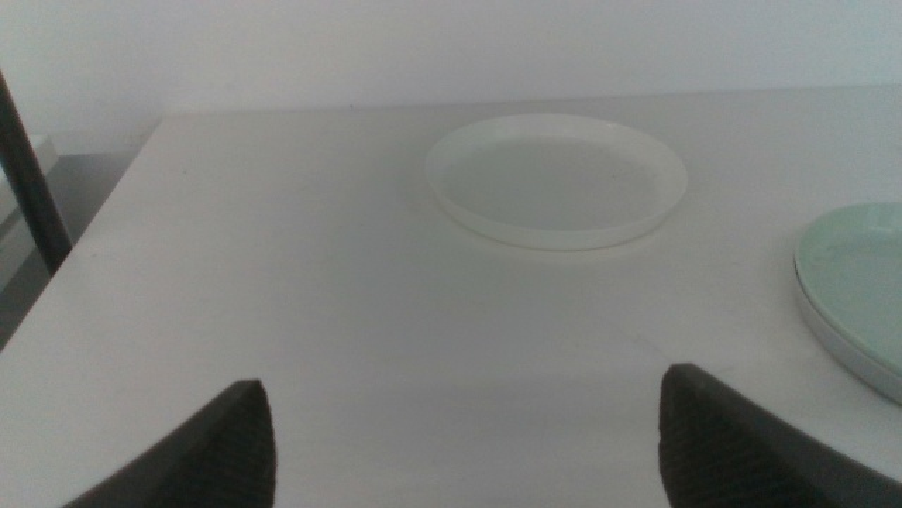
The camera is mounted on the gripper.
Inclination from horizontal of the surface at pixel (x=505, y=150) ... 4 degrees
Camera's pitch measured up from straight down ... 56 degrees
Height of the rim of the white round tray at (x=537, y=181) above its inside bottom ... 1.5 cm
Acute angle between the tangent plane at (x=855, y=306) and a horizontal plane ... 1 degree
